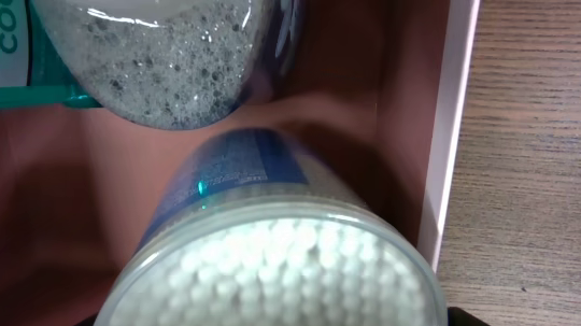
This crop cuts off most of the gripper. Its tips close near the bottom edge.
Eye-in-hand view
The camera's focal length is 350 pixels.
**Question:** How far apart are the fingertips and the teal bottle near column 9, row 70?
[a] 5 centimetres
[b] 10 centimetres
**Answer:** b

**Question:** Give the two-axis move, ignoring depth, that centers the gripper on the box near column 61, row 171.
[a] 12 centimetres to the right and 0 centimetres up
[b] 12 centimetres to the left and 0 centimetres up
**Answer:** b

**Question:** How far in front of the tool tip does the box near column 61, row 171 sit along the approach axis, ignoring sideways offset?
[a] 39 centimetres
[b] 10 centimetres
[c] 20 centimetres
**Answer:** b

